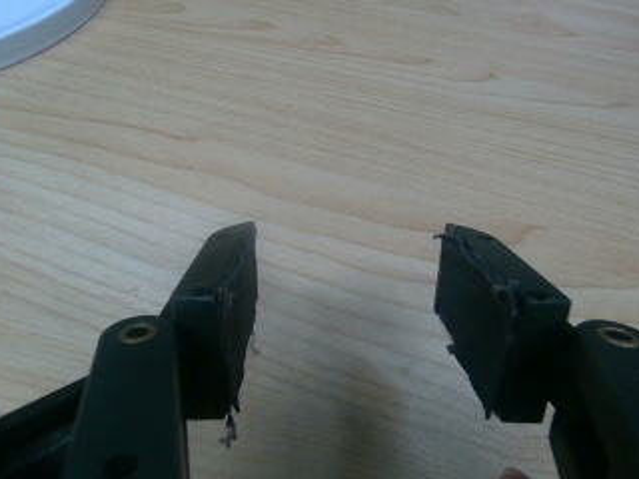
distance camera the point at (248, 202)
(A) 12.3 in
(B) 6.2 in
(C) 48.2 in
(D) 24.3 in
(B)
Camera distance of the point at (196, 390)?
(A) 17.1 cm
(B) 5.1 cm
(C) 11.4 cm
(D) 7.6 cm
(D)
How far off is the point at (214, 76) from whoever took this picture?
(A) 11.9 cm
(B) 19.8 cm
(B)
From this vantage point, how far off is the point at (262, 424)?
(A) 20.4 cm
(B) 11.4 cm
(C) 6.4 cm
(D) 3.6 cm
(B)
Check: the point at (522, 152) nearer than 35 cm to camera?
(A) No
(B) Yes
(B)
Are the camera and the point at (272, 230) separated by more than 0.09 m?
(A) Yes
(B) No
(A)
